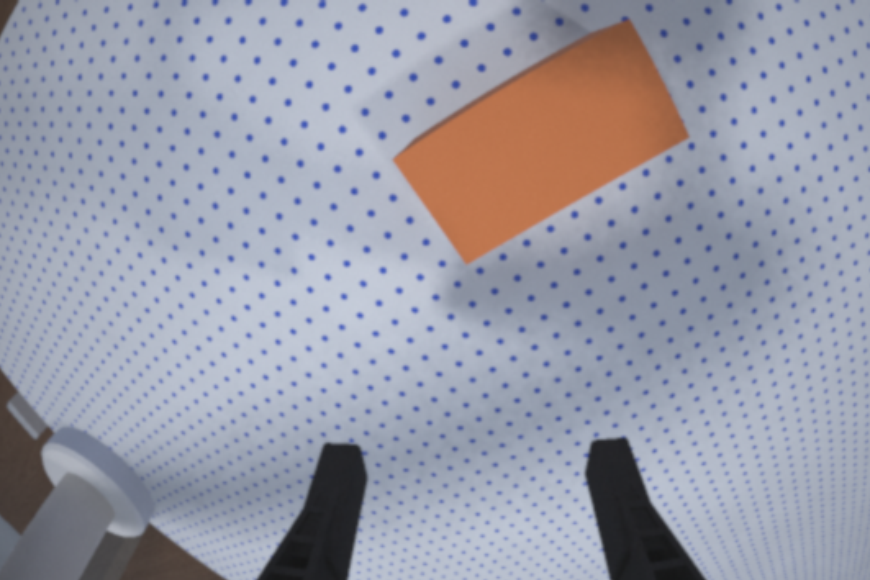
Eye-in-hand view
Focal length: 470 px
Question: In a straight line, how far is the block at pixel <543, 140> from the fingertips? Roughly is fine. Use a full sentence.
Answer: Distance from the claw tips to the block at pixel <543, 140> is estimated at 8 cm.

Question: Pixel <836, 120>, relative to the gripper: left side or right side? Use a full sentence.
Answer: Relative to my fingers, pixel <836, 120> is on my right.

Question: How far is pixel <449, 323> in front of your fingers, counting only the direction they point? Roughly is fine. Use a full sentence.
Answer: Along the gripper's pointing direction, pixel <449, 323> lies ahead of the fingertips by 8 cm.

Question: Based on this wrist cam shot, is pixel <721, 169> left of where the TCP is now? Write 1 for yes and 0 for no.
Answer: 0

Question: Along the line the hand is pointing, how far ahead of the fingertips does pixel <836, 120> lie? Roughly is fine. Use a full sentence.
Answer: In the gripper's forward direction, the gap from the tips to pixel <836, 120> measures 7 cm.

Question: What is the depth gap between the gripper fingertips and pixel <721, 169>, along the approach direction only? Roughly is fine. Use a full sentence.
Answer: The approach depth from the fingertips to pixel <721, 169> is about 7 cm.

